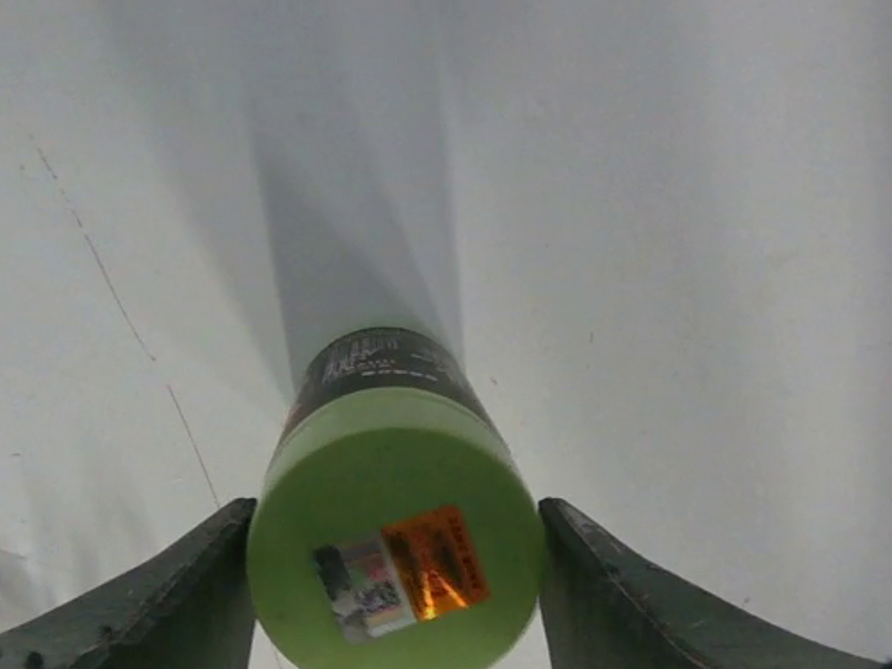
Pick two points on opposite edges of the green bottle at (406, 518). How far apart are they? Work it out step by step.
Physical span ≈ 4.5 cm
Edges: (265, 478), (545, 559)
Span in the image = √((545 - 265)² + (559 - 478)²) = 291 px
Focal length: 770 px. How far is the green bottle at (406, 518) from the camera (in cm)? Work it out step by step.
Distance = focal length · physical span / span in the image = 770 · 4.5 / 291 = 11.9 cm
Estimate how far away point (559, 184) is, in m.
0.211
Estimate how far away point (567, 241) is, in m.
0.215
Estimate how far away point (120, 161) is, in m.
0.204
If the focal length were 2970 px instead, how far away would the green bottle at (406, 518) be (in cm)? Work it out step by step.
Distance = focal length · physical span / span in the image = 2970 · 4.5 / 291 = 45.9 cm
